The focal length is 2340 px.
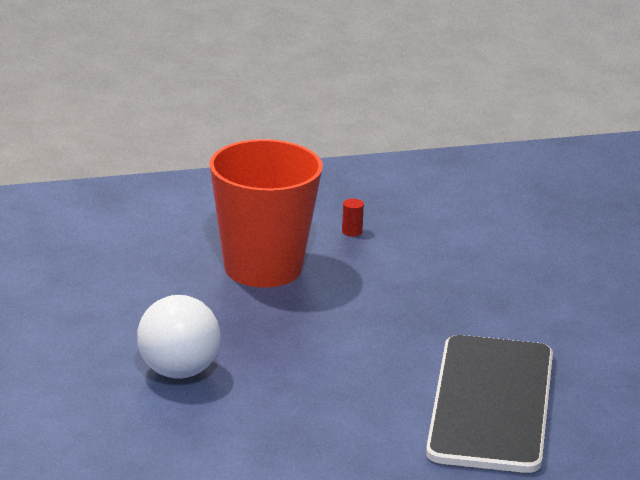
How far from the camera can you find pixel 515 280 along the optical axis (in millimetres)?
1741

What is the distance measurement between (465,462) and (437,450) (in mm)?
20

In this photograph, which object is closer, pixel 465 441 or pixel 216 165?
pixel 465 441

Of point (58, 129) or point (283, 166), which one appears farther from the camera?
point (58, 129)

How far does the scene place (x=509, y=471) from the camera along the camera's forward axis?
1.518 m

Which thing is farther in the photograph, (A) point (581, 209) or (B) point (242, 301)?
(A) point (581, 209)

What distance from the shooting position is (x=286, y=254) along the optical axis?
170.6 cm

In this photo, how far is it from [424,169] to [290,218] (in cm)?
23.9

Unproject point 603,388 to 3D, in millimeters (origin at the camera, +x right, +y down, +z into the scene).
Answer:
(195, 102, 1613)

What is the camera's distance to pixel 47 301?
1.690 meters

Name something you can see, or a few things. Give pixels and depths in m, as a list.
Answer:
- phone (491, 404): 1.574 m
- ball (178, 336): 1.569 m

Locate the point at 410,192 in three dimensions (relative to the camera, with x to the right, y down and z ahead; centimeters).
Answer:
(7.2, -3.8, 186.1)

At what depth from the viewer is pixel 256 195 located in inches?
65.74

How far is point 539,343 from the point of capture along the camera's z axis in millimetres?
1646

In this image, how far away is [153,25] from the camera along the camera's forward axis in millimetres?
4147

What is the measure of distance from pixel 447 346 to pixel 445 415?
8.9 centimetres

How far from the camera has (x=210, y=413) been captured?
5.141 feet

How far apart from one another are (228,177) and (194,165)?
1.945 metres
